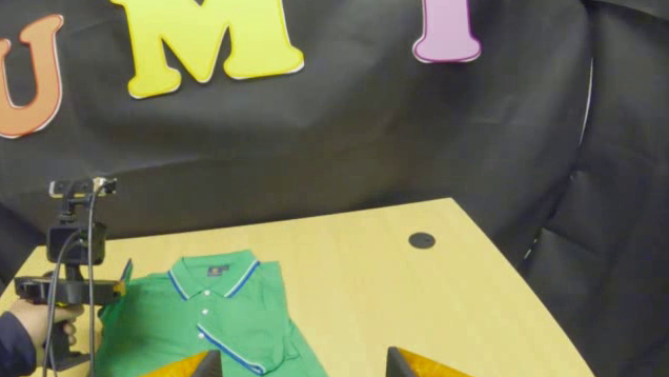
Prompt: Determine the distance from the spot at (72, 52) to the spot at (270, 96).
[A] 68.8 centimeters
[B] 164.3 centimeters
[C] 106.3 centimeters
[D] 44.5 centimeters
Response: [D] 44.5 centimeters

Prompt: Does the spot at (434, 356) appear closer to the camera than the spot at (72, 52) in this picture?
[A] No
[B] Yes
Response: [B] Yes

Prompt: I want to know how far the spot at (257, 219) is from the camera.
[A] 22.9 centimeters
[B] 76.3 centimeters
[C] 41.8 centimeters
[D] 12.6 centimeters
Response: [B] 76.3 centimeters

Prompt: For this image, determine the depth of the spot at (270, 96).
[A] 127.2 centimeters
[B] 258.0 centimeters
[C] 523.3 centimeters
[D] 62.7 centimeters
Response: [D] 62.7 centimeters

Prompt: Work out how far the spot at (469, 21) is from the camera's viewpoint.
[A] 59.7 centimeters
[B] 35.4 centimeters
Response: [A] 59.7 centimeters

